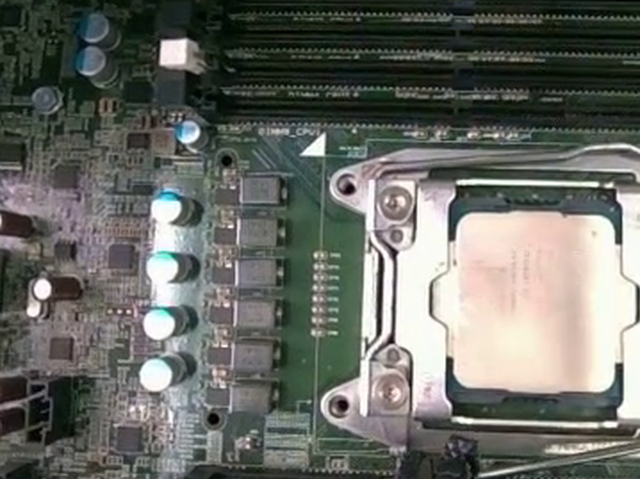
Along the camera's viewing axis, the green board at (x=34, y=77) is 20 cm out.
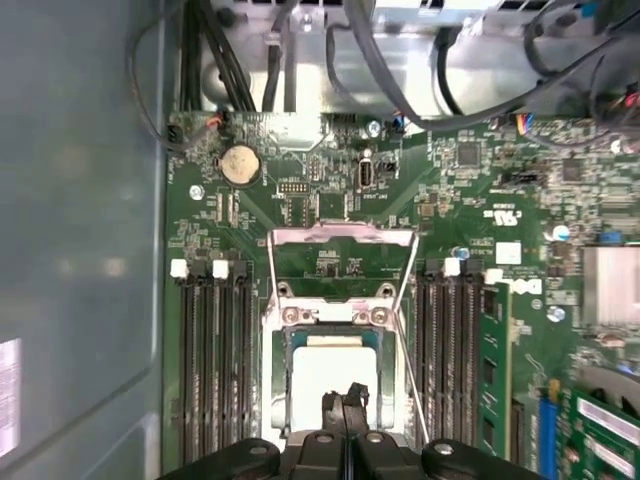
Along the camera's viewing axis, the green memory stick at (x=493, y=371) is 19 cm out.
